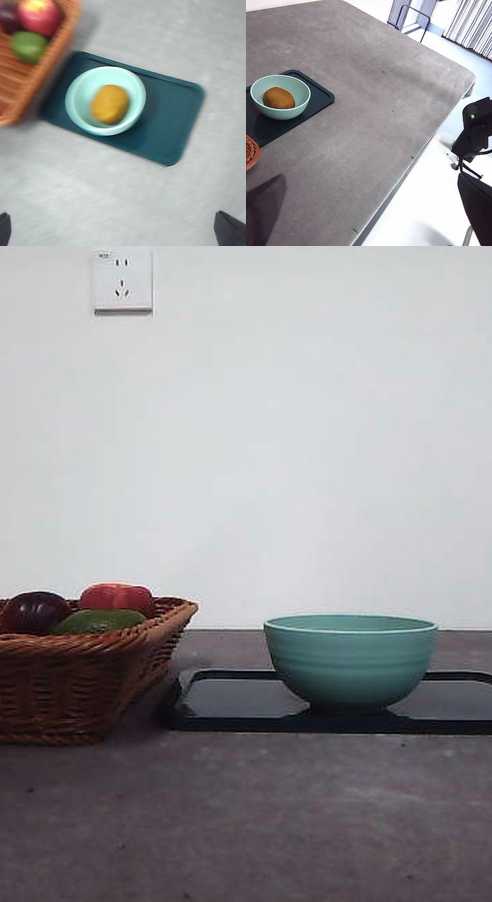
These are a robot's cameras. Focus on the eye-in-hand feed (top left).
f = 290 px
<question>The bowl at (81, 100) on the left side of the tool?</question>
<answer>Yes</answer>
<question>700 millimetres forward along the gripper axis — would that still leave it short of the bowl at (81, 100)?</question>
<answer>No</answer>
